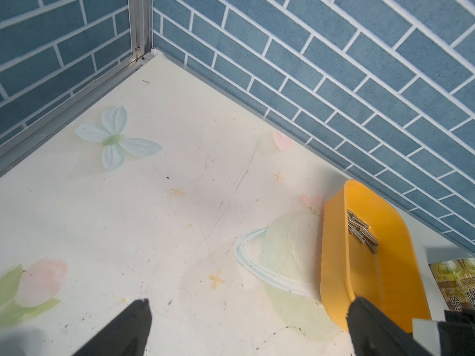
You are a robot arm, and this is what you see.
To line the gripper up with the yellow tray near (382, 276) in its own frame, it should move 263 mm right and 249 mm down.
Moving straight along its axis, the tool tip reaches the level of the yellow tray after 225 mm.
